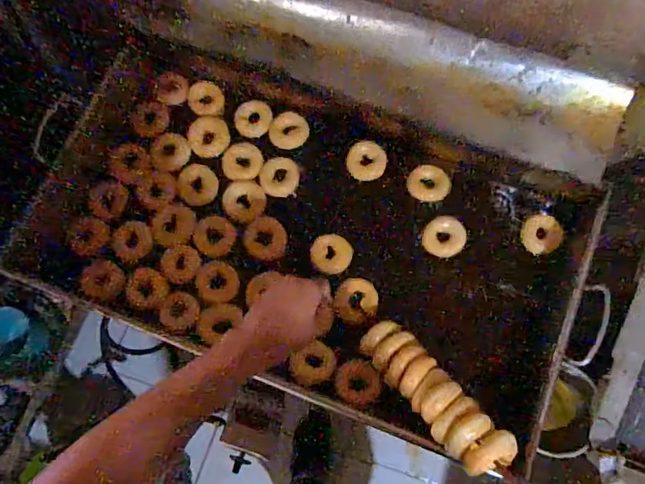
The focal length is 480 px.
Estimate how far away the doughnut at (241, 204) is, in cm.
86.8
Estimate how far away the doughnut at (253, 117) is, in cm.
87.3
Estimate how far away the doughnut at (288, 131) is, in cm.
87.0
